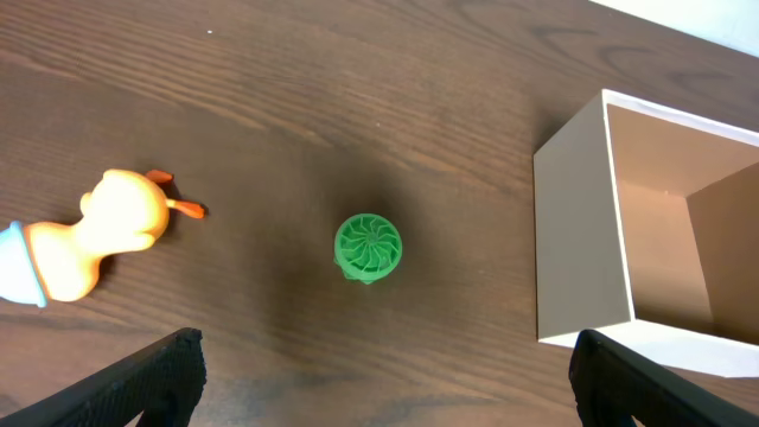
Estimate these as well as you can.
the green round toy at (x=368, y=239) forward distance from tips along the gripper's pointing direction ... 18.2 cm
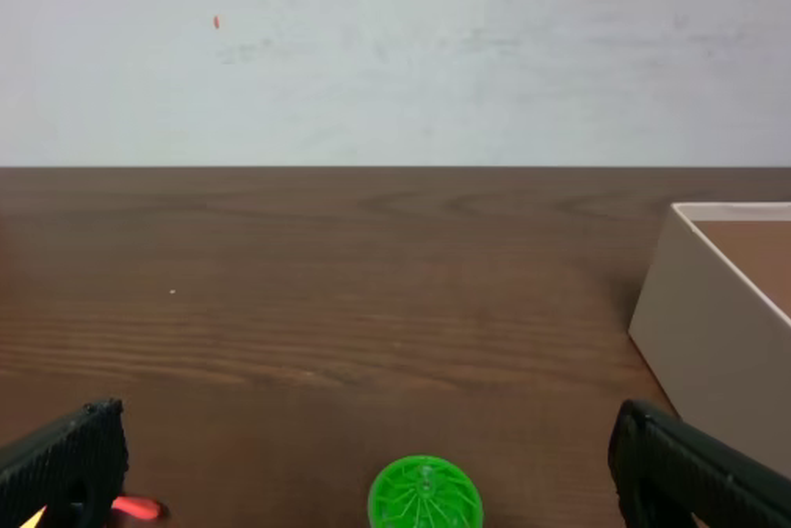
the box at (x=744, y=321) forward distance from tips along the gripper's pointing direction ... 13.0 cm
